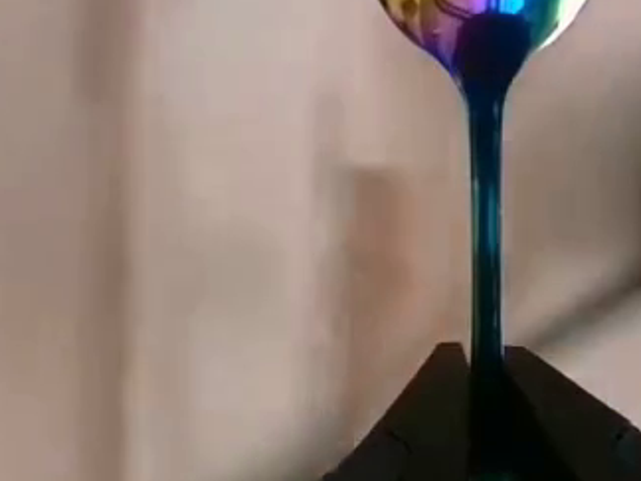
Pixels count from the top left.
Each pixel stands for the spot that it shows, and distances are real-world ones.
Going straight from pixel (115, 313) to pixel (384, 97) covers 7.3 centimetres.
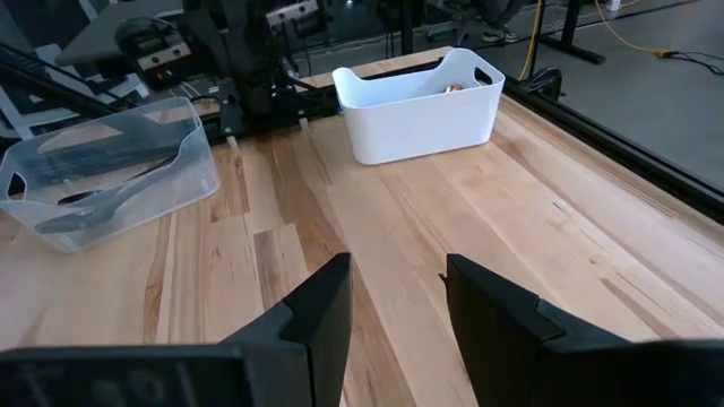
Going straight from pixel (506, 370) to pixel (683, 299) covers 30.1 centimetres.
